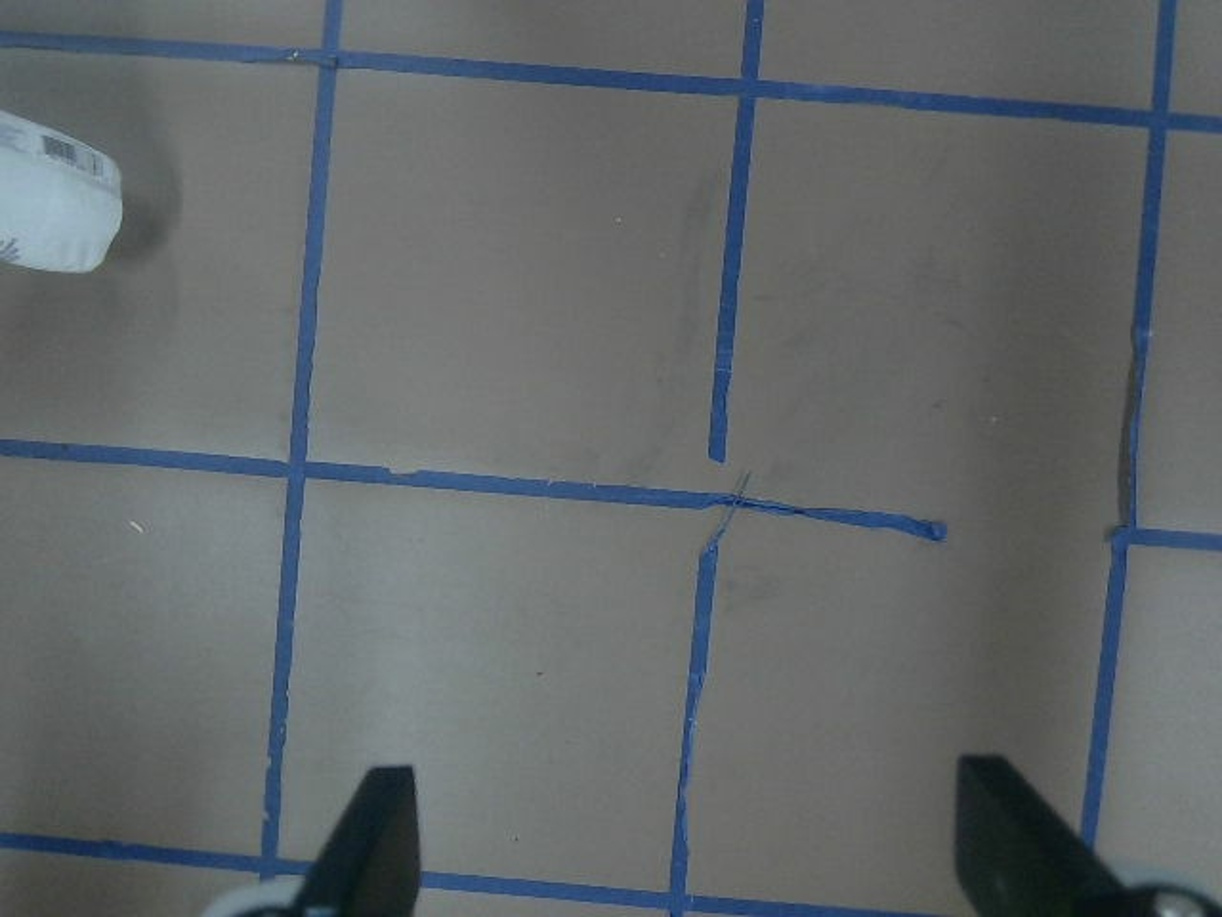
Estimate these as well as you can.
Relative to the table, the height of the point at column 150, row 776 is 0.0 centimeters.
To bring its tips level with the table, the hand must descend 35.7 centimeters.
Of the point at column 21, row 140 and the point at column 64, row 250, the point at column 64, row 250 is lower.
